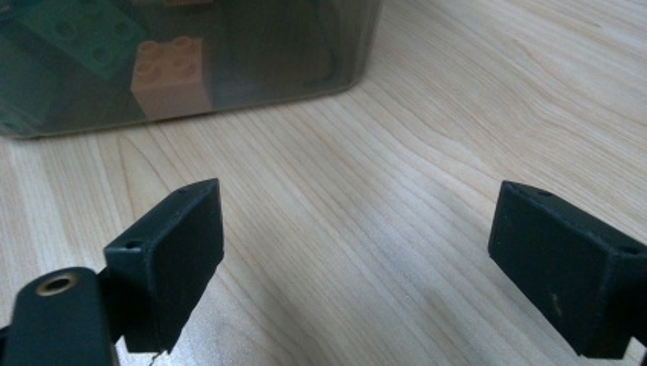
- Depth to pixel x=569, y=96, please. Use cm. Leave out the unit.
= 17.9
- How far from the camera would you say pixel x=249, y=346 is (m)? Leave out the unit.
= 0.108
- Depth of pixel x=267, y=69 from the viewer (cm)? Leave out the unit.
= 15.4
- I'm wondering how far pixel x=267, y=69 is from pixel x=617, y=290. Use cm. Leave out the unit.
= 14.3
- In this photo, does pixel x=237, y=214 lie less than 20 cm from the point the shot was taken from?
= Yep.
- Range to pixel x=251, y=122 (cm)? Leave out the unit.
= 16.5
